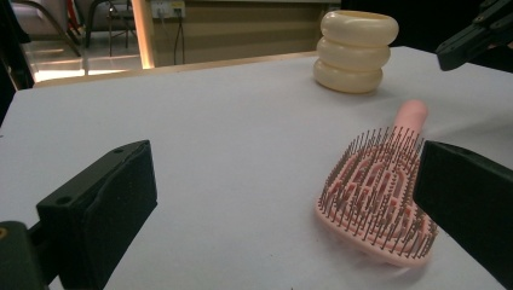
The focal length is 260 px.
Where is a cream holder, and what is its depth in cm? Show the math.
Pixel: (361, 33)
Edge pixels: (317, 45), (389, 57)
Size in pixels = sqrt((389 - 317)**2 + (57 - 45)**2) = 73 px
True size ~ 9.9 cm
Depth = focal length * true size / size in pixels = 260 * 9.9 / 73 = 35.3 cm
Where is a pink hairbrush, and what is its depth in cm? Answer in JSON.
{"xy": [368, 209], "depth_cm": 17.6}
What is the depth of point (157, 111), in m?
0.312
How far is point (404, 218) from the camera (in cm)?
17.4
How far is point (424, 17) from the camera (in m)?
1.090
